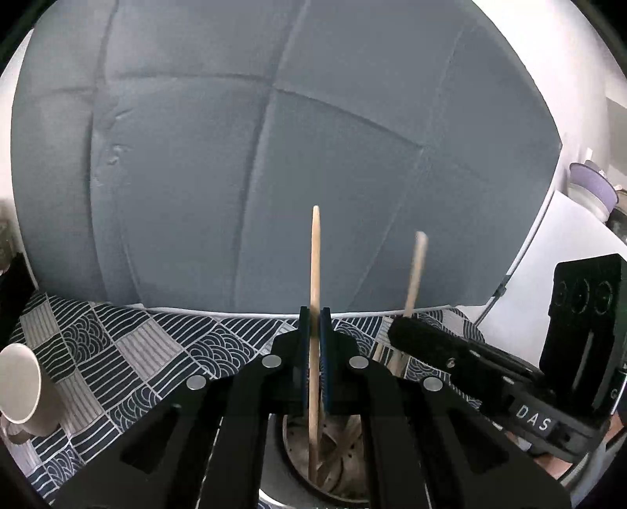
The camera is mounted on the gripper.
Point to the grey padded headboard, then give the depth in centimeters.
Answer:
(275, 157), 24 centimetres
